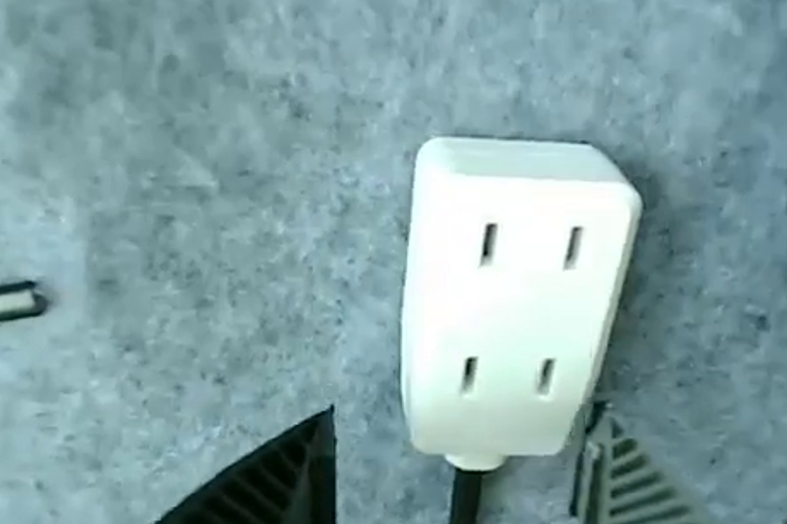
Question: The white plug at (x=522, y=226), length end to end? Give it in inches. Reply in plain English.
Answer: The estimate for the length of the white plug at (x=522, y=226) is 2.0 inches.

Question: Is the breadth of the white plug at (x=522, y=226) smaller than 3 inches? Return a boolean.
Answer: True

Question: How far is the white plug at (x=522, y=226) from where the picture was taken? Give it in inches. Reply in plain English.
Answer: From where the picture was taken, the white plug at (x=522, y=226) is about 4.2 inches away.

